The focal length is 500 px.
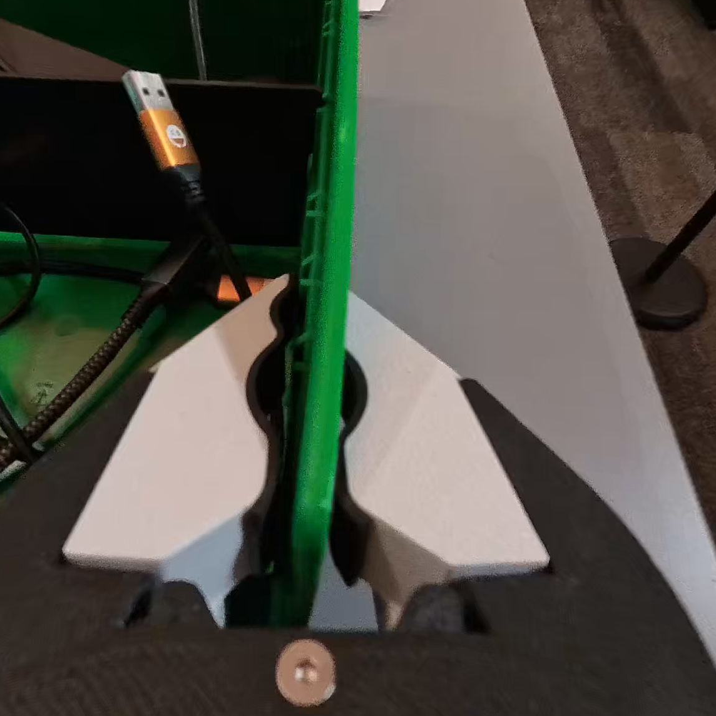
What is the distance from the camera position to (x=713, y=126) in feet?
4.944

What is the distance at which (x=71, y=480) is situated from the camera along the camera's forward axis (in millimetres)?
71

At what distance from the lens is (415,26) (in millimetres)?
327

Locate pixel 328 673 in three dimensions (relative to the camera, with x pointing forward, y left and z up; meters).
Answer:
(0.053, 0.004, -0.032)

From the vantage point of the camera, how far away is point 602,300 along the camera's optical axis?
0.737ft

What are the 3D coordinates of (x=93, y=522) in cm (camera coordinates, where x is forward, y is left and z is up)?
(6.6, 3.6, -2.2)

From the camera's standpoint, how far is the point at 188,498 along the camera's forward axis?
0.233 feet

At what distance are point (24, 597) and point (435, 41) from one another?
36.1 cm

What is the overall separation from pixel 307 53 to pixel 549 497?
10.48 inches

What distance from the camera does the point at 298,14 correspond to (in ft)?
0.806

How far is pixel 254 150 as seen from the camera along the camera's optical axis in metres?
0.164

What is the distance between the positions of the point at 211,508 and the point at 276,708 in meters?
0.027

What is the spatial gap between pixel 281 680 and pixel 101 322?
0.177 m

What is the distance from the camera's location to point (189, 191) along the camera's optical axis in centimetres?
14.0

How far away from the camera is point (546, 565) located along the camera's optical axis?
69 millimetres

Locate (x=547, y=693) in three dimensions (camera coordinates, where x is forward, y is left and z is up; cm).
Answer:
(5.3, -1.7, -3.2)
